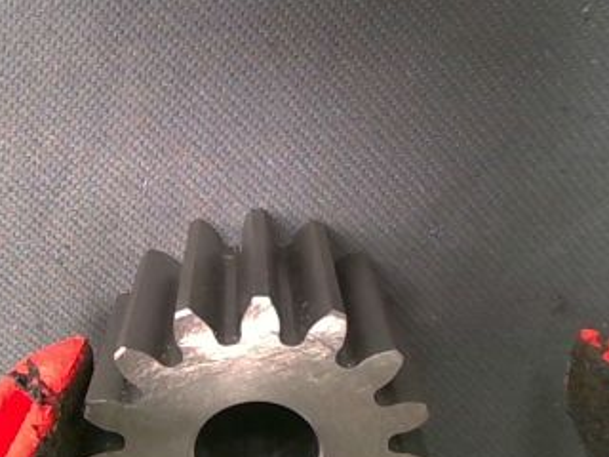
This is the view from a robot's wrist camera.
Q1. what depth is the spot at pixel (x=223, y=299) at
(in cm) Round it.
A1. Approximately 9 centimeters.

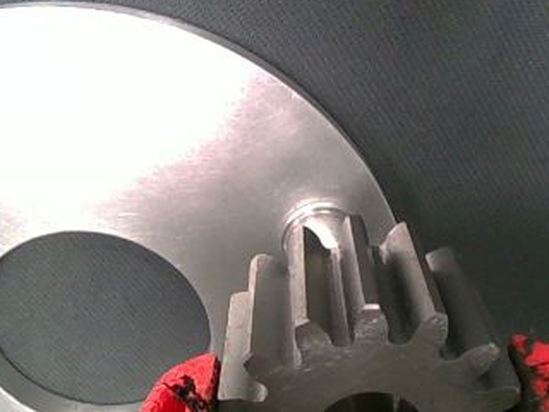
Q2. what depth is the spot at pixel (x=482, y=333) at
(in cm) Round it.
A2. Approximately 8 centimeters.

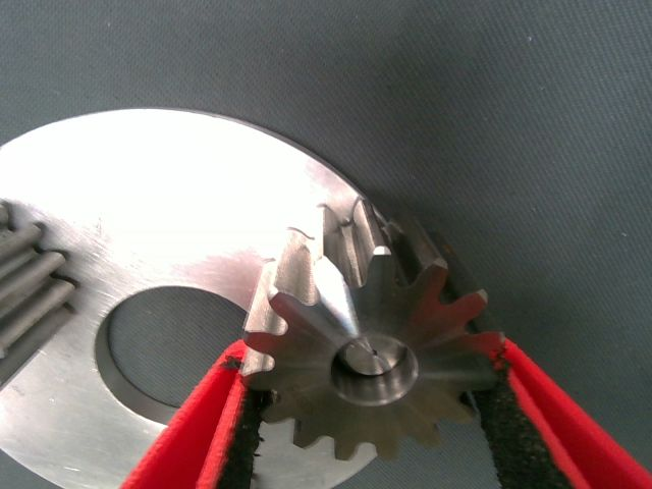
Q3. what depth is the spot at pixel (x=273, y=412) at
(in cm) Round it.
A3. Approximately 8 centimeters.

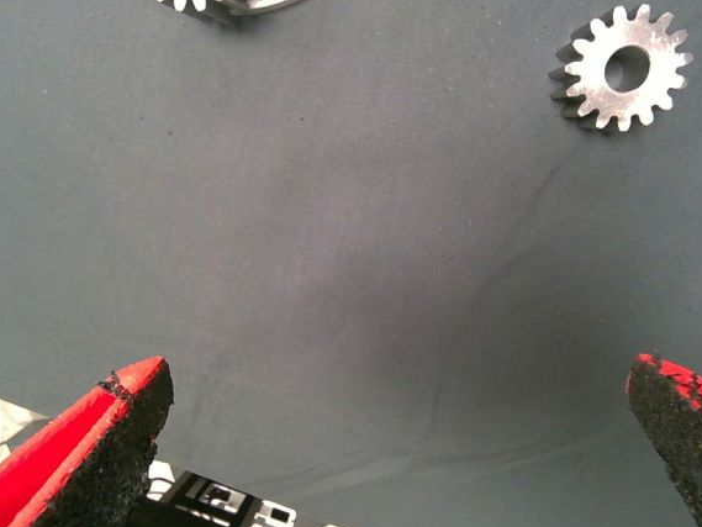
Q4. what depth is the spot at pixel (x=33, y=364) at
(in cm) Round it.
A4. Approximately 27 centimeters.

